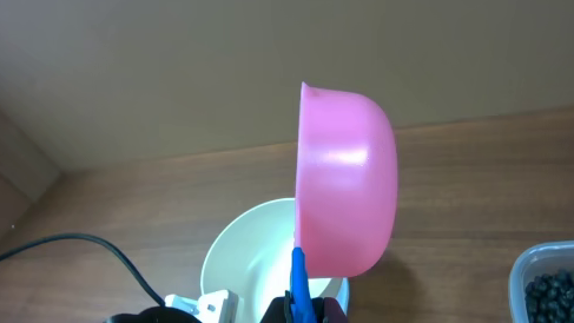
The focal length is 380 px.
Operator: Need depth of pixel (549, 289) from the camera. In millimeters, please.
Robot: 334 millimetres
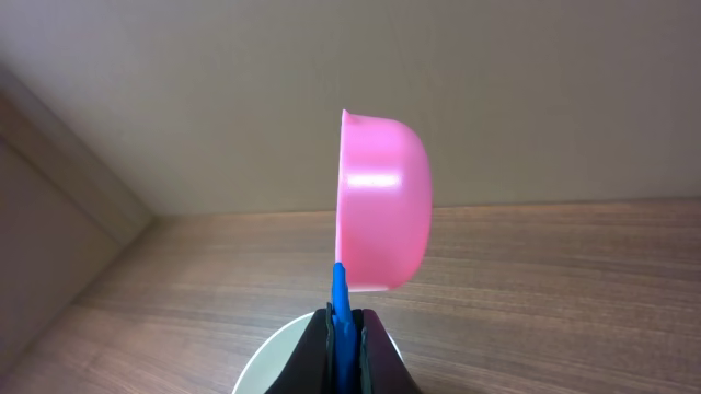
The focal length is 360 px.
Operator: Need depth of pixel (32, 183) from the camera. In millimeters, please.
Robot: 756 millimetres
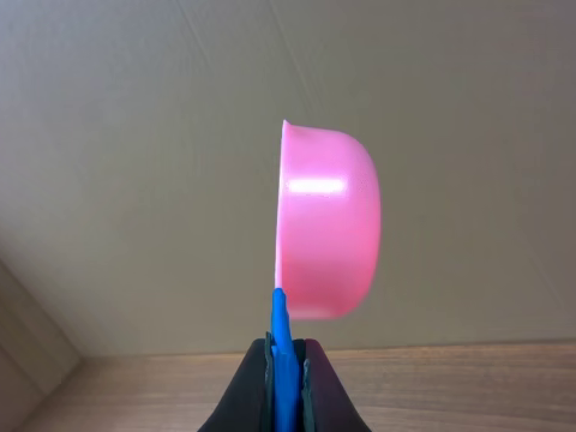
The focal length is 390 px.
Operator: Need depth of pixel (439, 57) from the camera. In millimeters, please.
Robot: 345 millimetres
